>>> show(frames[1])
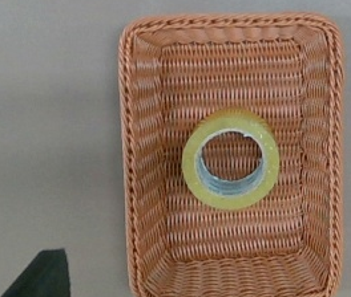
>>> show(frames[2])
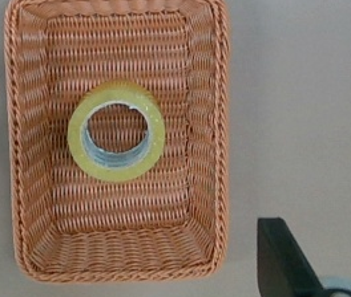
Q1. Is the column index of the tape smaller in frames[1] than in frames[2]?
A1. no

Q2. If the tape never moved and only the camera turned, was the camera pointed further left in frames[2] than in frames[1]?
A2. no

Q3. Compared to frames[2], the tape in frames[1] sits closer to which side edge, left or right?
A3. right

